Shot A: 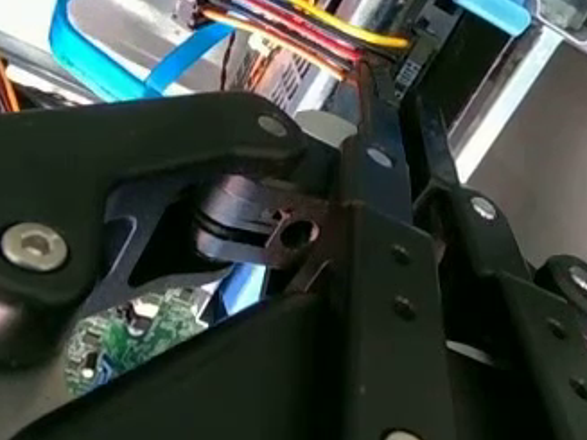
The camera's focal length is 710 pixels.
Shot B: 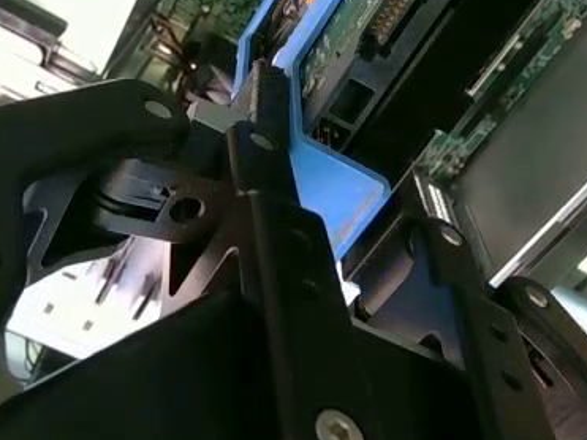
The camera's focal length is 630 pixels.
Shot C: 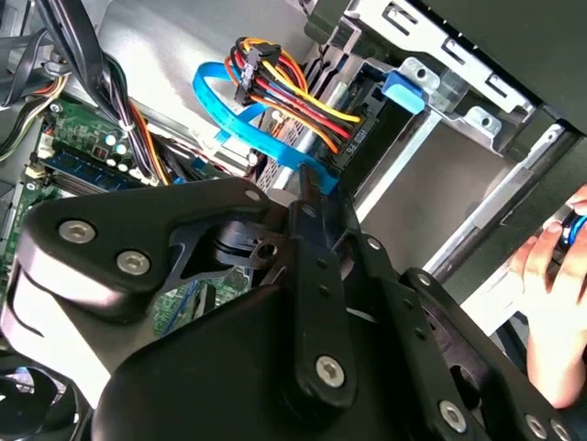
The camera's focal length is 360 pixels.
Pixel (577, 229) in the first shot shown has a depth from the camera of 21.0 cm.
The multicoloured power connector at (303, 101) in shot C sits 14.2 cm from the camera.
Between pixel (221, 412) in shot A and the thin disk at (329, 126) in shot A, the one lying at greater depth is the thin disk at (329, 126) in shot A.
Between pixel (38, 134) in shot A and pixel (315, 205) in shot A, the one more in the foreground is pixel (38, 134) in shot A.
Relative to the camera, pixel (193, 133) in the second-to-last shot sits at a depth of 11.9 cm.
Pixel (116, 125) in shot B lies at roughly 10.0 cm from the camera.
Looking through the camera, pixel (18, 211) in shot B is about 7.7 cm away.
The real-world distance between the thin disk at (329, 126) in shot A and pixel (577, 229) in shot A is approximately 10.5 cm.
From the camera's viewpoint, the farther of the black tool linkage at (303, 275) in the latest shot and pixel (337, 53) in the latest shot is pixel (337, 53) in the latest shot.
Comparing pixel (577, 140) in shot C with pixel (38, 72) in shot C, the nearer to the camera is pixel (577, 140) in shot C.
